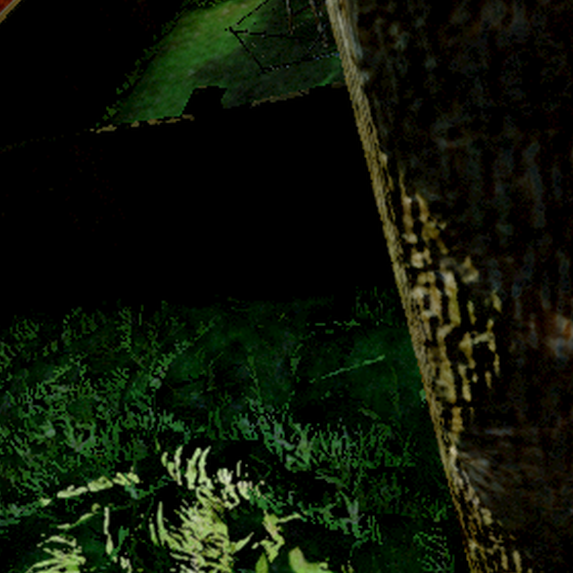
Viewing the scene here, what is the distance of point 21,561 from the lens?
5.93 meters

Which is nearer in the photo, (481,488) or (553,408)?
(553,408)

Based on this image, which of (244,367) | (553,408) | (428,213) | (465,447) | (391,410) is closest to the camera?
(428,213)

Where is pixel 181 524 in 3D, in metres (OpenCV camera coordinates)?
(-0.94, 2.16, 5.68)

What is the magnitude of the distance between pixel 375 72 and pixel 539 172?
14.2 inches

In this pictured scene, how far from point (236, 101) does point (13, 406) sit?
6.36 metres

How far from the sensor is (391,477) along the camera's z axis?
213 inches

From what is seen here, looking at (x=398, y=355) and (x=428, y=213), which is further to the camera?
(x=398, y=355)

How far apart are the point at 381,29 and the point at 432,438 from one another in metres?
4.95

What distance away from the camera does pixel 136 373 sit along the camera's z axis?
731 centimetres

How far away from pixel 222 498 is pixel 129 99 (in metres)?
9.28

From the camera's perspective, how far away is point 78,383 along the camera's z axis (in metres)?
7.38

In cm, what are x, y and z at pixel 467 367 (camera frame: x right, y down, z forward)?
(47, 22, 171)

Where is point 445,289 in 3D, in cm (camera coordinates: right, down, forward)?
(38, 2, 158)

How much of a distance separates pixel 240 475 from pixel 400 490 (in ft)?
4.93

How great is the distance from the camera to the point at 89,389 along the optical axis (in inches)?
285

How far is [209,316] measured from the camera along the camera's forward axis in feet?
25.0

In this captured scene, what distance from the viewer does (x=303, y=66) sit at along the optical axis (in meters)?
11.5

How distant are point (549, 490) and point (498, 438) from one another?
0.69 feet

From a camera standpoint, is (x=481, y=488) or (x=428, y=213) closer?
(x=428, y=213)

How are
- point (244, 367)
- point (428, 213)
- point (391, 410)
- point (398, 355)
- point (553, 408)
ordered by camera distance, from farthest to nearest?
point (244, 367)
point (398, 355)
point (391, 410)
point (553, 408)
point (428, 213)

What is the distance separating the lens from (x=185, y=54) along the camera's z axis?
44.3 ft

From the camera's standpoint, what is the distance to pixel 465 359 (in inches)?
66.5
